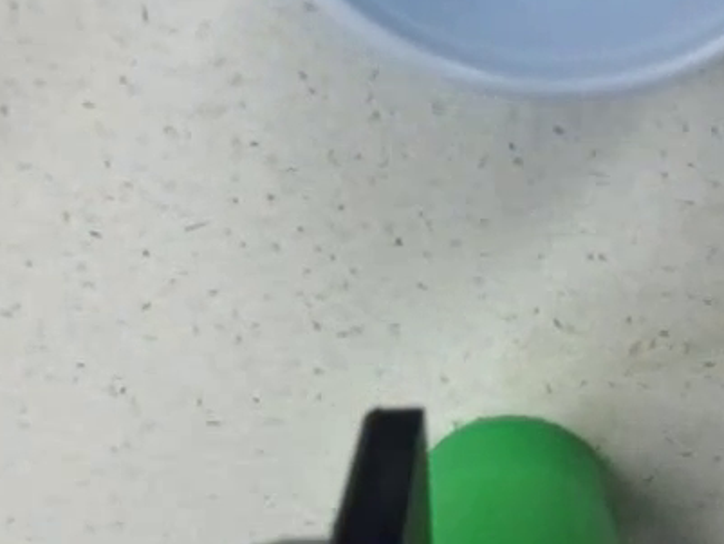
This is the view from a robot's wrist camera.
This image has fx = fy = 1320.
How far off is the surface at [293, 38] from whoever took this picture? Give it in mm. Use a full sentence.

From the viewpoint of this photo, the surface at [293, 38] is 325 mm away.

Tell me the distance from the viewpoint to the surface at [481, 436]. Give it in mm. Use a full sentence.

The surface at [481, 436] lies at roughly 375 mm from the camera.

Estimate the camera's range to the surface at [78, 291]. Give it in mm. Use a full sentence.

Looking through the camera, the surface at [78, 291] is about 373 mm away.

